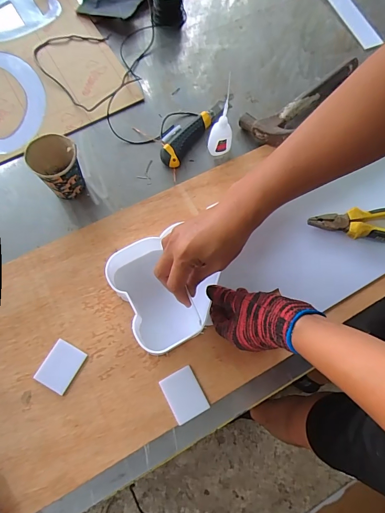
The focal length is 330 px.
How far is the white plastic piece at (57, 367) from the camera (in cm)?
47.9
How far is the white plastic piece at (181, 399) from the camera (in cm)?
47.3
